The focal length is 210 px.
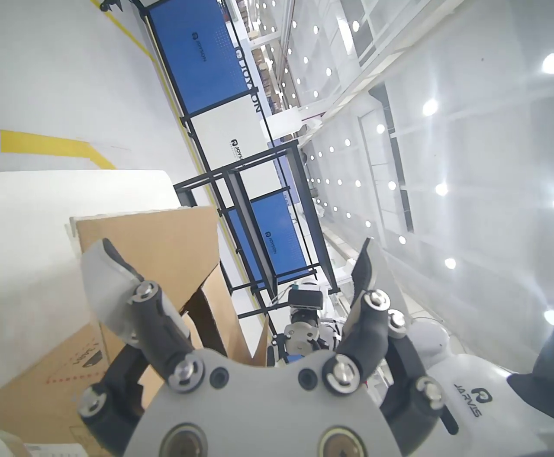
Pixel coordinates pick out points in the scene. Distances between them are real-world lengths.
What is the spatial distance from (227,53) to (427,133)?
4013 millimetres

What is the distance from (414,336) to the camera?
55.5cm

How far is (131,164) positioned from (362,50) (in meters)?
4.992

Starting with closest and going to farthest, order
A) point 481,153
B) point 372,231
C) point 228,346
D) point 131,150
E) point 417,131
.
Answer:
point 228,346 → point 131,150 → point 481,153 → point 417,131 → point 372,231

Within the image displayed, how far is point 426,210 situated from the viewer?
450.2cm

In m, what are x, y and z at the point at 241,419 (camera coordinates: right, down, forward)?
(-0.005, 0.044, 0.047)

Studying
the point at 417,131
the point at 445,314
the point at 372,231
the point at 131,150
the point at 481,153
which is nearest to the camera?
the point at 131,150

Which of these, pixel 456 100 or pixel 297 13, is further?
pixel 297 13

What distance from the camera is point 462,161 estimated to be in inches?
141.64

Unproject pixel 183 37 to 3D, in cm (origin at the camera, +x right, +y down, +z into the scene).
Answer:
(-101.7, -245.0, 244.4)

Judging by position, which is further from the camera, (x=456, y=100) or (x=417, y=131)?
(x=417, y=131)

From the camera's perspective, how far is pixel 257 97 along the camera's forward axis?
9.048ft

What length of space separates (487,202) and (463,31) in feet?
9.264

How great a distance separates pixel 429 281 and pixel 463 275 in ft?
2.698

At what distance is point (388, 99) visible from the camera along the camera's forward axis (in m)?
4.430

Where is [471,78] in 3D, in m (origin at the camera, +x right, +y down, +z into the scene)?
(3.332, -2.474, 2.979)

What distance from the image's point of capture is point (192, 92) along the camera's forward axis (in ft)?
8.730

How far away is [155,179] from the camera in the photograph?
1.943 ft

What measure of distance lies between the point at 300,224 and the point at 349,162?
3.896 metres

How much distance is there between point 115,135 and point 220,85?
1831 millimetres

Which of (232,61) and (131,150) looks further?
(232,61)

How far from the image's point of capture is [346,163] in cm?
612.3

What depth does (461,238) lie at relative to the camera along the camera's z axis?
13.162ft
